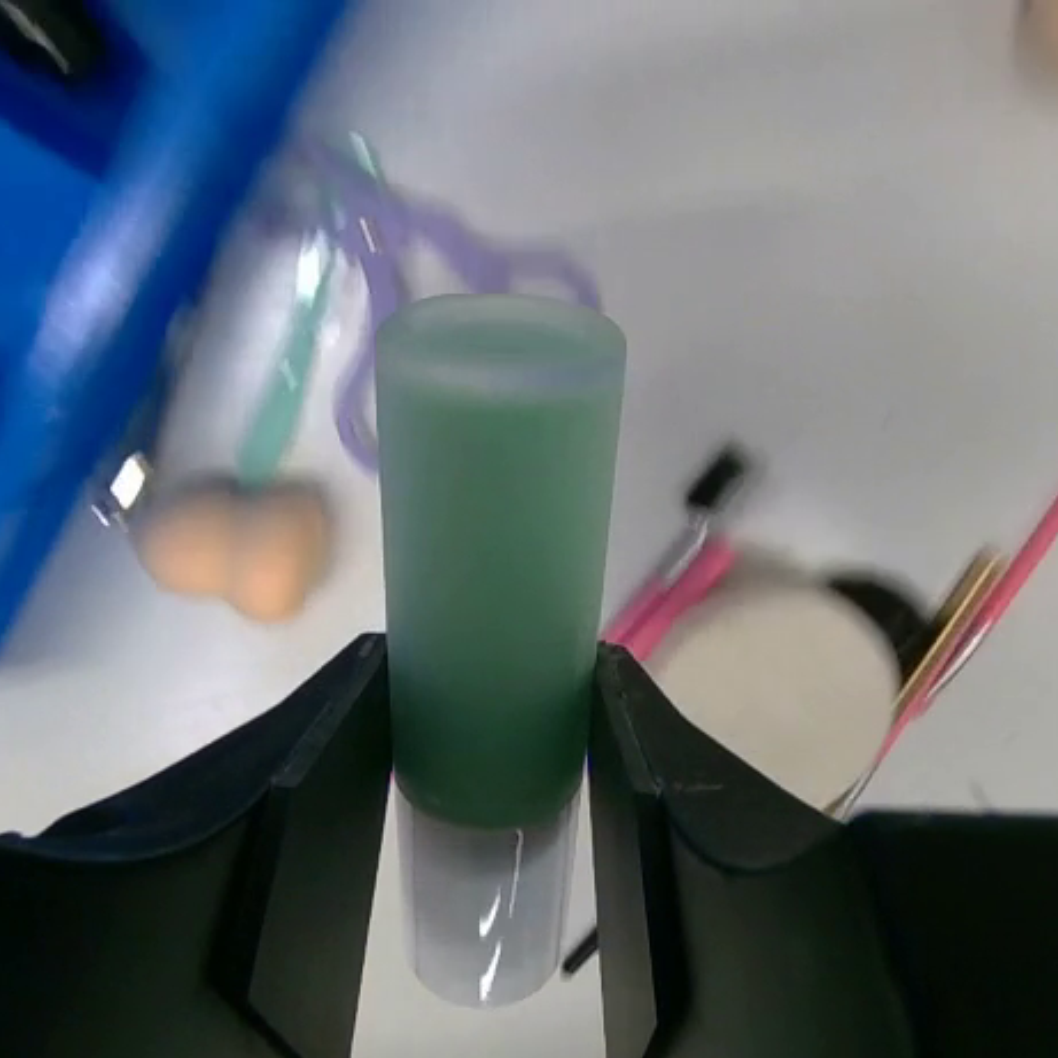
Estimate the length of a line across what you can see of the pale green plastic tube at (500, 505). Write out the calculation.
Actual size ≈ 7.6 cm
Opposite edges: (500, 297), (500, 827)
Size in the image = 827 - 297 = 530 px
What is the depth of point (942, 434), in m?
0.285
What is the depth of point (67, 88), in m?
0.229
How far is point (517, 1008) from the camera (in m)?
0.352
